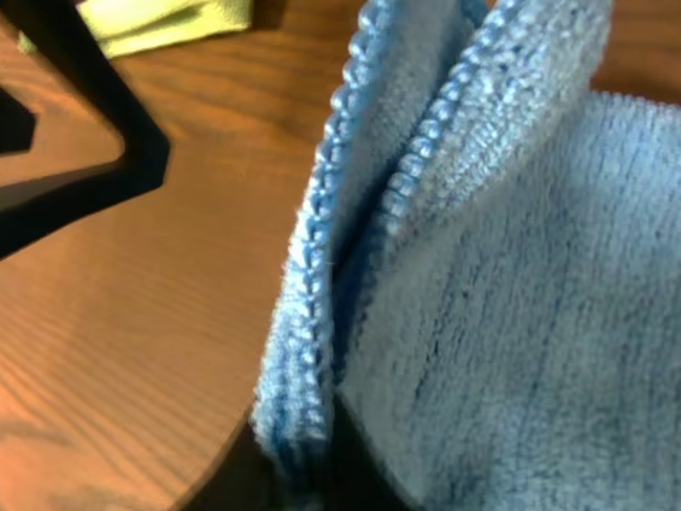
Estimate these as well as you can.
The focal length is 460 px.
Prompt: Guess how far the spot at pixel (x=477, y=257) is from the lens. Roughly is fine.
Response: 0.17 metres

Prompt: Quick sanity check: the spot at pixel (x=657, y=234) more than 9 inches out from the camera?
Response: nope

